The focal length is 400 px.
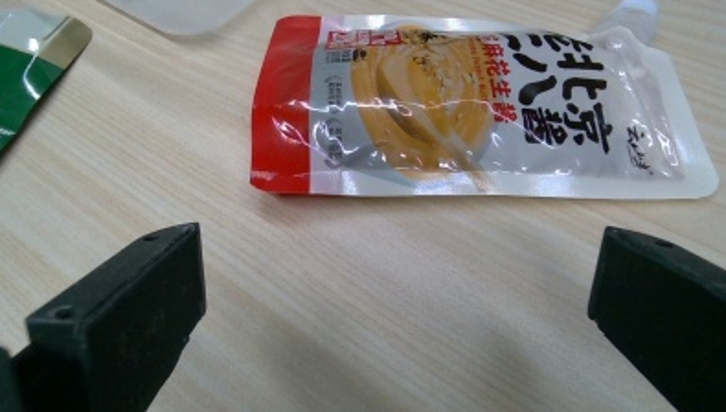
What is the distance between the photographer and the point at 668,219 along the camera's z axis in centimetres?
13.5

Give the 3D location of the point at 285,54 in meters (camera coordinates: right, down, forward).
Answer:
(-0.029, -0.057, 0.151)

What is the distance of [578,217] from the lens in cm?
13.5

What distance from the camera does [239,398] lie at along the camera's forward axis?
106 millimetres

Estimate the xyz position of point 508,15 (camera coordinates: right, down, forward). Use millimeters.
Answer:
(69, -90, 189)

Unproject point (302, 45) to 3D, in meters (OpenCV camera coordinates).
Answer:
(-0.024, -0.063, 0.155)

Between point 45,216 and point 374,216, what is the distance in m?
0.112

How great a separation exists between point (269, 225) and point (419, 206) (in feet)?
0.167

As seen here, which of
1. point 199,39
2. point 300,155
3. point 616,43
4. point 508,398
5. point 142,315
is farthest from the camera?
point 199,39

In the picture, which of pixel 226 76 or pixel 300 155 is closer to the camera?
pixel 300 155

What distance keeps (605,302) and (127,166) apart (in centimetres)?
15.3

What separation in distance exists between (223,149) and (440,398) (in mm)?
110

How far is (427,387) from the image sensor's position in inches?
4.26

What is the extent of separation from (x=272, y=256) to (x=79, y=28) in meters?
0.147

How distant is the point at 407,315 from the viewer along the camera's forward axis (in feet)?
0.387

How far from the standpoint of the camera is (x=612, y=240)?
8.1 cm

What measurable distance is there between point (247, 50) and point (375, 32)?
58 millimetres

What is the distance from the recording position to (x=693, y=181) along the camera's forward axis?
0.141m

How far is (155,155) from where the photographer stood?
146mm

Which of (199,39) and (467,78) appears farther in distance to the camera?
(199,39)

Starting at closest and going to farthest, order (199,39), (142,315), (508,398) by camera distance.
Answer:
(142,315)
(508,398)
(199,39)

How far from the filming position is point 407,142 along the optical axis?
0.441 ft

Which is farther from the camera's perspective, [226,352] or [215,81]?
[215,81]
